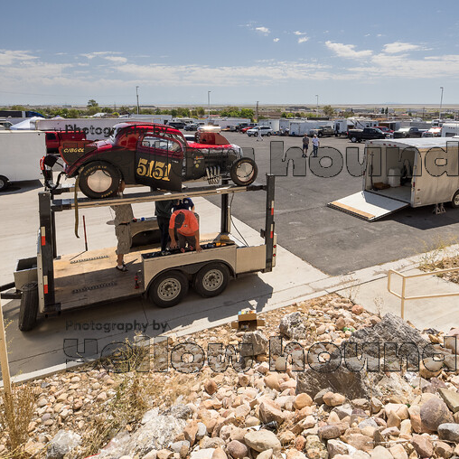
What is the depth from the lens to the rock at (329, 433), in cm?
381.4
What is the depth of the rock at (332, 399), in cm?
448.4
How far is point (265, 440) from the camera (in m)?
3.783
